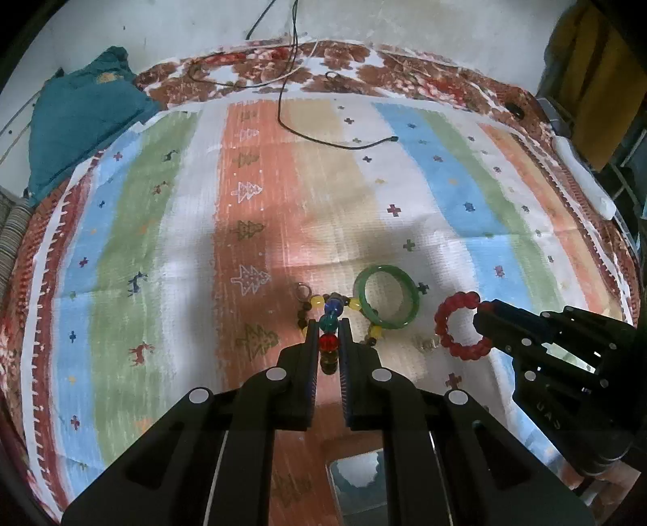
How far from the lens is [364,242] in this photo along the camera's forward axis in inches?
11.54

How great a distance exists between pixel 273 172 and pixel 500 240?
363 mm

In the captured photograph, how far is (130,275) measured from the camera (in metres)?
0.231

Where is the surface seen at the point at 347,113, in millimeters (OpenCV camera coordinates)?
(39, -309, 433)

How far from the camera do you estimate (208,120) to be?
1.251 feet

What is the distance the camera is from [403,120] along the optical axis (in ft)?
1.494

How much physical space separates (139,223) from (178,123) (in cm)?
25.8

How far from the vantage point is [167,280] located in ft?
0.773

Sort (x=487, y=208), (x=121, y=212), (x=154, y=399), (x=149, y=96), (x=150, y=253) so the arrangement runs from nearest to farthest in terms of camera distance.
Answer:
(x=154, y=399) < (x=150, y=253) < (x=121, y=212) < (x=487, y=208) < (x=149, y=96)

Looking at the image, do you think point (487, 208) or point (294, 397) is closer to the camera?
point (294, 397)

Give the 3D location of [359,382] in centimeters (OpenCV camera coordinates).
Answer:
(1.1, 3.9, 7.9)

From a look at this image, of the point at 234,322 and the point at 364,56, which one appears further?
the point at 364,56

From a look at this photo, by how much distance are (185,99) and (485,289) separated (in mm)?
729

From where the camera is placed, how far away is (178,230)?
0.267 metres

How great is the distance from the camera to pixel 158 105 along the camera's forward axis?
403 millimetres

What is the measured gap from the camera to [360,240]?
0.294 metres

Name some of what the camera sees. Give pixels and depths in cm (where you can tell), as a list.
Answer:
- teal cloth (77,121)
- striped cloth (445,194): 35.3 cm
- multicoloured bead bracelet (328,343)
- black cable (322,141)
- small mirror-like box (360,486)

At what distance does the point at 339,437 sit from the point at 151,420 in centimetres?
19.0
